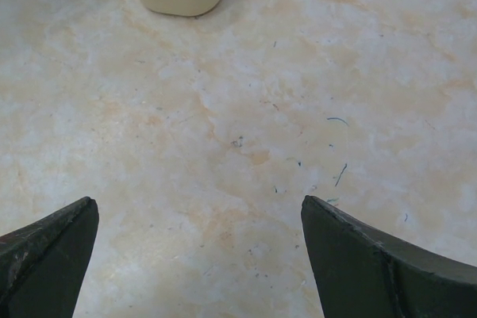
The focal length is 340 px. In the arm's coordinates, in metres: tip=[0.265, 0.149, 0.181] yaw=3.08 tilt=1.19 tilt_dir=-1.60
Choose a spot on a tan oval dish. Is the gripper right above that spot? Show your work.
Tan oval dish: pixel (190, 4)
Going straight down, the gripper lands at: (213, 240)
Gap right in the picture ~ -0.024 m
Gap up in the picture ~ 0.238 m
Picture right, in the arm's axes = (cos(yaw), sin(yaw)) = (cos(3.08), sin(3.08)) = (-0.998, 0.062)
Picture up, in the arm's axes = (-sin(yaw), cos(yaw)) = (-0.062, -0.998)
Move = gap right * picture right + gap up * picture up = -0.024 * (-0.998, 0.062) + 0.238 * (-0.062, -0.998) = (0.009, -0.239) m
Goal = tip + move = (0.265, 0.149) + (0.009, -0.239) = (0.274, -0.090) m
Length of the move = sqrt(0.009**2 + (-0.239)**2) = 0.239 m
Lined up (within 0.02 m)? 0.239 >= 0.02, so no
